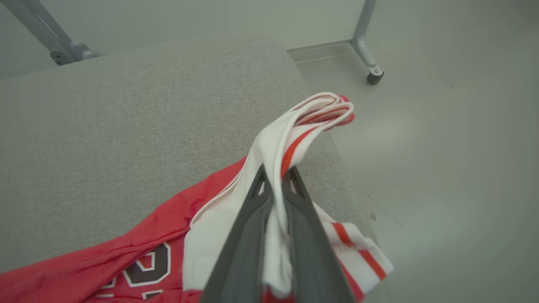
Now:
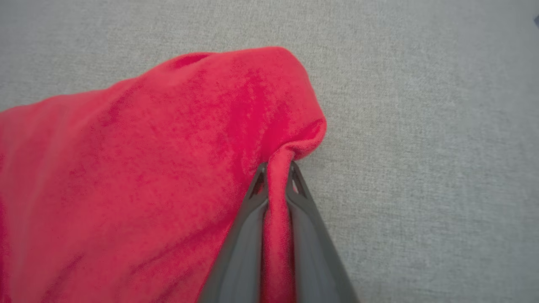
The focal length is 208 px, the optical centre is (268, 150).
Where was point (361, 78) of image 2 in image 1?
[149, 177]
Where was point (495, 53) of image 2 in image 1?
[243, 121]
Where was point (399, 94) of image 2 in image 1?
[174, 179]
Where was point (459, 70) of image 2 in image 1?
[215, 146]
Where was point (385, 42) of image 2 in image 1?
[166, 144]
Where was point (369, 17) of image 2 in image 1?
[157, 127]
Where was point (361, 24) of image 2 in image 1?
[150, 135]
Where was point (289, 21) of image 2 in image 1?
[100, 151]
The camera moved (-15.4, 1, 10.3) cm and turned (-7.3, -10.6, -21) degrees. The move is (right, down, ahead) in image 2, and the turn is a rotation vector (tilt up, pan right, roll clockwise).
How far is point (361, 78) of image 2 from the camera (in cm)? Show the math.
In image 1: (149, 177)
Lens distortion: small
With the camera's turn undone = (149, 177) rotated by (7.3, 10.6, 21) degrees = (198, 116)
Disparity in x = 198 - 361 = -163 px
Pixels from centre = 198 - 268 = -70 px
Depth = (focal length * move right - pixels from centre * move ahead) / disparity = (208 * (-15.4) - (-70) * 10.3) / (-163) = (-3203.2 - (-721)) / (-163) = -2482.2 / (-163) = 15.2 cm
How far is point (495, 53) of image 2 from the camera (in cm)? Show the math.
In image 1: (243, 121)
Lens distortion: too large to triangulate
Depth by eye: about 16.4 cm
